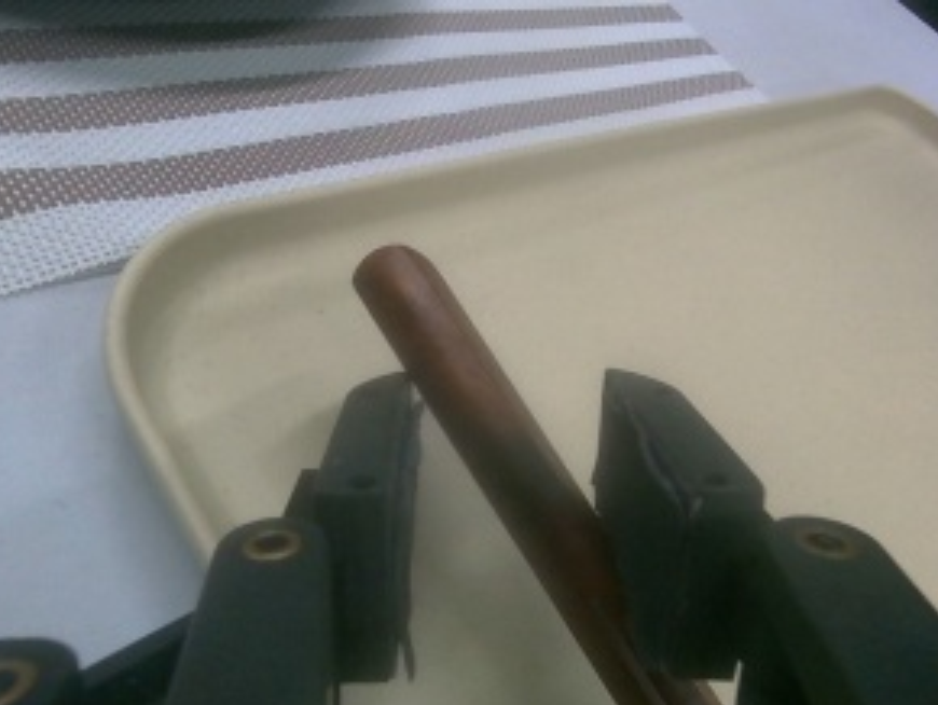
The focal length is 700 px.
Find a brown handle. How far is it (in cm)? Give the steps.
Pixel: (483, 422)
Endpoints: (514, 545), (584, 499)
Size in the image = sqrt((584 - 514)^2 + (545 - 499)^2) = 84 px
Real size: about 1.1 cm
Depth = focal length * real size / size in the image = 700 * 1.1 / 84 = 9.2 cm
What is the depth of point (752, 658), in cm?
7.1
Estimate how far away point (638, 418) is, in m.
0.088
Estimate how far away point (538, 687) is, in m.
0.113
